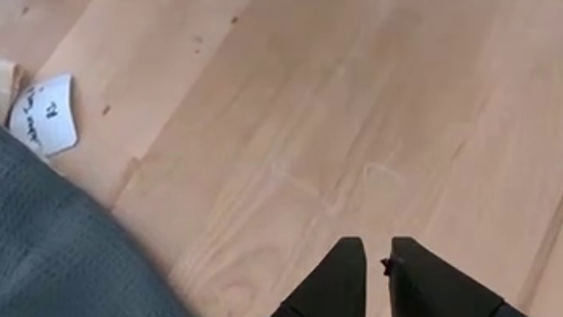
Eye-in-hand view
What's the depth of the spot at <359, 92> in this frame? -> 26.3 cm
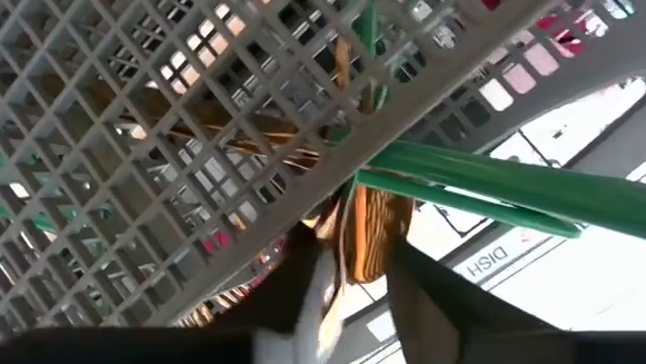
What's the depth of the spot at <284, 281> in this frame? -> 7.2 cm
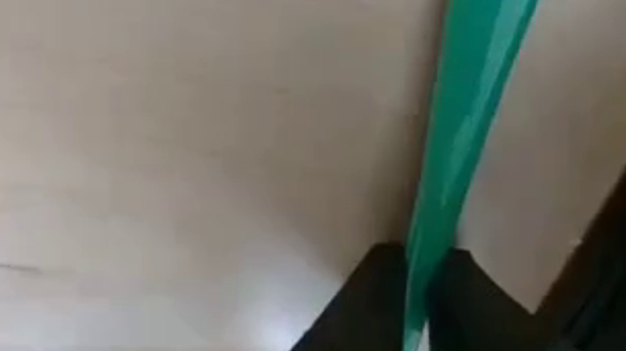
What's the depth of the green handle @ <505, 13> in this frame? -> 8.4 cm
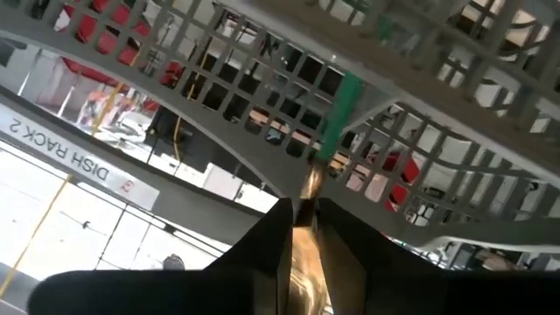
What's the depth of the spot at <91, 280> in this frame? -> 3.5 cm
